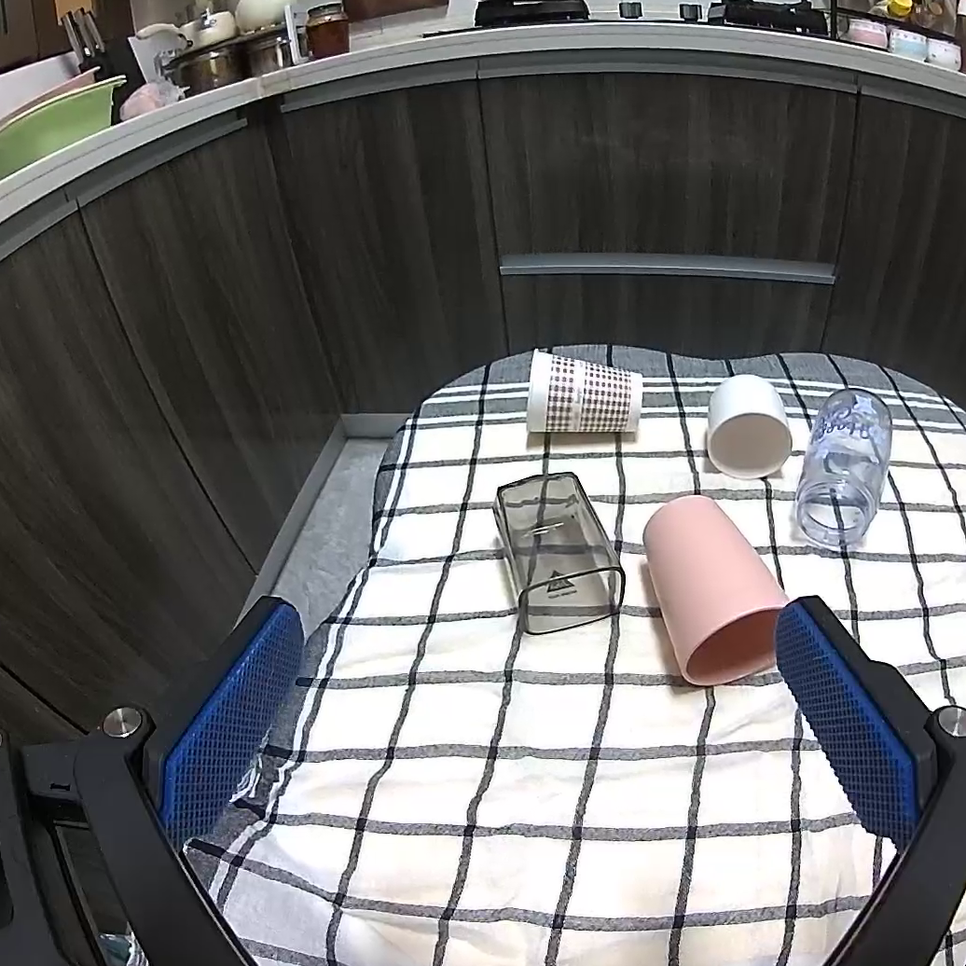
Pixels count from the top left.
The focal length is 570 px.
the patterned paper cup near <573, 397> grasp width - 5.8 cm.
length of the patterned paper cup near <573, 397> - 9.4 cm.
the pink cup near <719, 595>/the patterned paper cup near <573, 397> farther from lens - The patterned paper cup.
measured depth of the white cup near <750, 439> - 42.6 cm.
